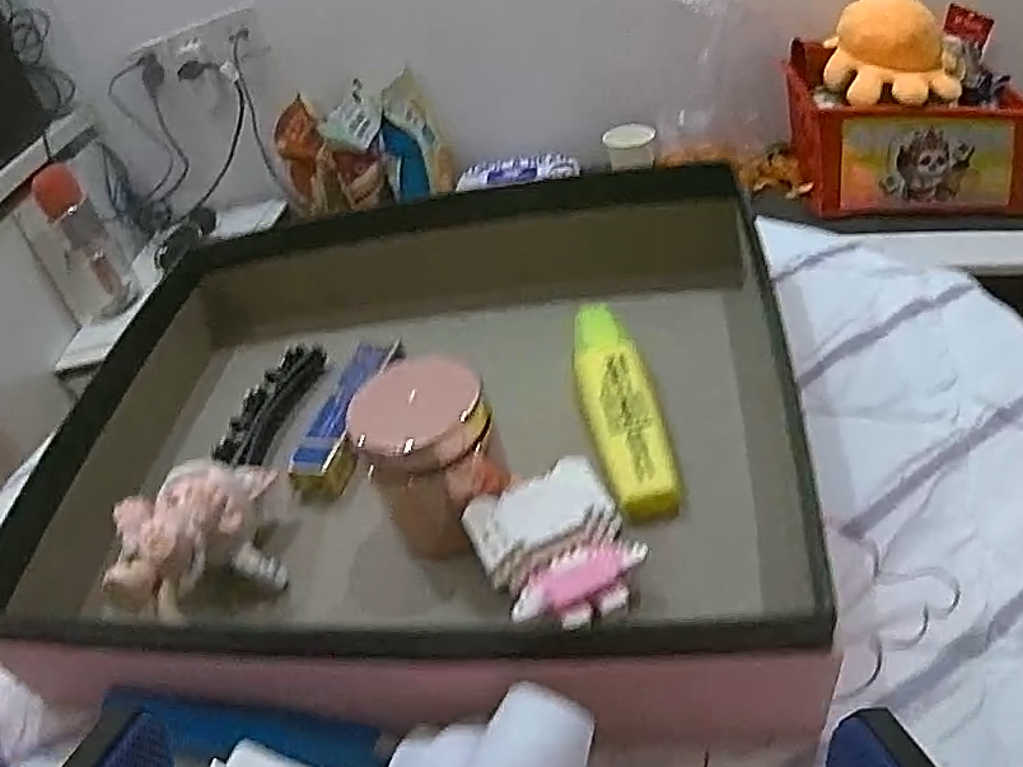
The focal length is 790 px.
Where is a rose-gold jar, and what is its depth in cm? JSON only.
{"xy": [420, 428], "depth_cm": 23.8}
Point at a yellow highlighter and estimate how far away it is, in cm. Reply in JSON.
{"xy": [619, 398], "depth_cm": 28.3}
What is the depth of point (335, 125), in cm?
103.0
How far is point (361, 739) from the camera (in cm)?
21.6
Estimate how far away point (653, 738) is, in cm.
20.4
